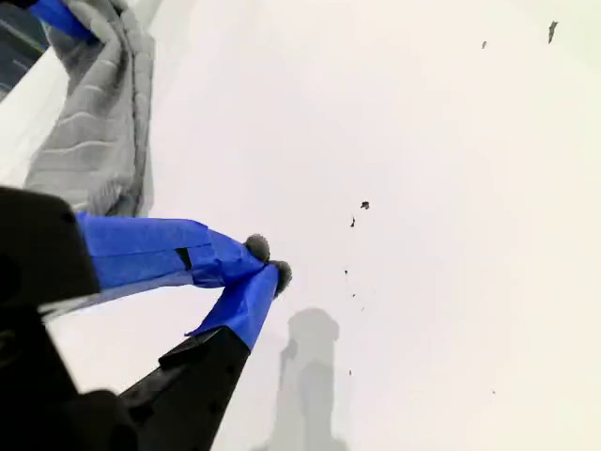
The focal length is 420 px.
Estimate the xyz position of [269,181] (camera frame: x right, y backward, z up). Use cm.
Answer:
(-1.7, -20.5, 2.1)

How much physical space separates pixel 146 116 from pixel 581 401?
0.286 m

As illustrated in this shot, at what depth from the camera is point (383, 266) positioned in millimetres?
155

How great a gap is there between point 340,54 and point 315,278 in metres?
0.120

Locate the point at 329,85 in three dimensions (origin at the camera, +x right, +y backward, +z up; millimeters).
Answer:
(12, -212, 69)

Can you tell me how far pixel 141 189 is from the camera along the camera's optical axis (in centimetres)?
26.4

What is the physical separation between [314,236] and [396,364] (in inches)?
2.45

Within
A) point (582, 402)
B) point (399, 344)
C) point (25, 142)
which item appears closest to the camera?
point (582, 402)

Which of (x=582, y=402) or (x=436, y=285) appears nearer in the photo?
(x=582, y=402)

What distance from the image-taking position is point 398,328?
14.2cm

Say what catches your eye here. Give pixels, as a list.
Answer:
- towel [94,131]

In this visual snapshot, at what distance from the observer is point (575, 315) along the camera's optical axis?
0.394 ft

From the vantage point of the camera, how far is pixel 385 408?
0.441ft

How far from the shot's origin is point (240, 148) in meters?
0.227

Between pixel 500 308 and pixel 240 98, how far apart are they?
0.597 ft

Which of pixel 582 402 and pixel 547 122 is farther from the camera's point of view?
pixel 547 122

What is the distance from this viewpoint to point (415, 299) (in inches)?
5.65

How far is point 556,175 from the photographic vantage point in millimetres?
138
